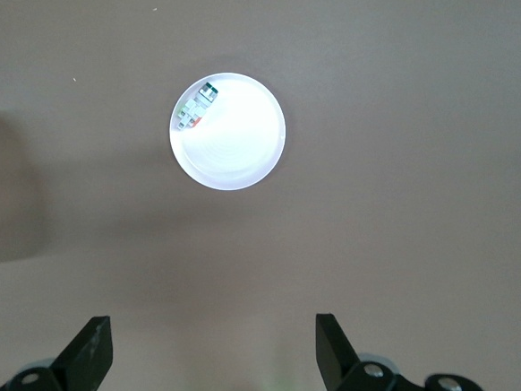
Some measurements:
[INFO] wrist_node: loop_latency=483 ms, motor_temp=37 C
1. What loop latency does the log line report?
483 ms
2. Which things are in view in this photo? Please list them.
A white round dish, a small pale connector-like object, two black gripper fingers
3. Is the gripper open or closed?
Open
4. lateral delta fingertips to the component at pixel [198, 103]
Left: 0.044 metres.
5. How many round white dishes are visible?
One
